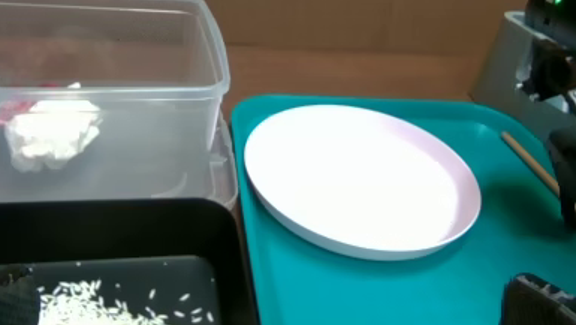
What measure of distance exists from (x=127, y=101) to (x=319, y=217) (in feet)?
0.52

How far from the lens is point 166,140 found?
0.31 meters

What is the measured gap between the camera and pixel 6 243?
0.925 feet

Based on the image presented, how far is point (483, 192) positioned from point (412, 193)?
0.236 ft

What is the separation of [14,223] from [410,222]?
265 mm

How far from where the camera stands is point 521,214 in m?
0.41

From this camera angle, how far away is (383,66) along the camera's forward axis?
62.4 cm

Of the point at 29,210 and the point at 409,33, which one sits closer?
the point at 29,210

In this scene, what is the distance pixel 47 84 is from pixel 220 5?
0.23 m

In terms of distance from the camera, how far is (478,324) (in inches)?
12.29

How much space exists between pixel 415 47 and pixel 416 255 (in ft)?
1.34

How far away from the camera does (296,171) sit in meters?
0.40

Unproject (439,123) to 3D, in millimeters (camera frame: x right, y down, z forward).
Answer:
(158, -41, 511)

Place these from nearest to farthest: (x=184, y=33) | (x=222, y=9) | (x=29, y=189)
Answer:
(x=29, y=189)
(x=184, y=33)
(x=222, y=9)

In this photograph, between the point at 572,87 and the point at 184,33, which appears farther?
the point at 184,33

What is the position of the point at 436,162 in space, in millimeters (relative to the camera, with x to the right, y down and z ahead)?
(128, -1, 425)

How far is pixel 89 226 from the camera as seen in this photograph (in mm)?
291

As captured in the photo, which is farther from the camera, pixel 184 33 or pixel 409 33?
pixel 409 33

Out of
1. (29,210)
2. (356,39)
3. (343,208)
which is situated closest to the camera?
(29,210)

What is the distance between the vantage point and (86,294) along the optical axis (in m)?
0.28

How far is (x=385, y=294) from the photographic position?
12.61 inches

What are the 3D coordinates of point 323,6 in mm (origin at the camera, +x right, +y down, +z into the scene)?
(46, -199, 607)

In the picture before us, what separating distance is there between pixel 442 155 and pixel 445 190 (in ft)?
0.14
